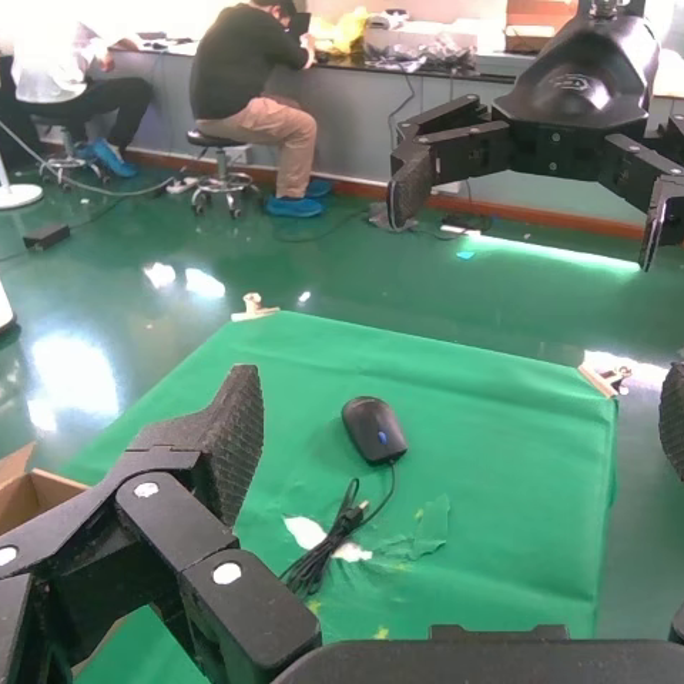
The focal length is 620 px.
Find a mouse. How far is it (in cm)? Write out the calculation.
Position in the image: (371, 421)
Edges: (351, 441), (396, 418)
Apparent size = √((396 - 351)² + (441 - 418)²) = 51 px
Actual size ≈ 5.8 cm
Depth = focal length × actual size / apparent size = 620 × 5.8 / 51 = 70.5 cm
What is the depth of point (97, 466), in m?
0.69
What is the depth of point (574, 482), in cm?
70.0
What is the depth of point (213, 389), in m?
0.82
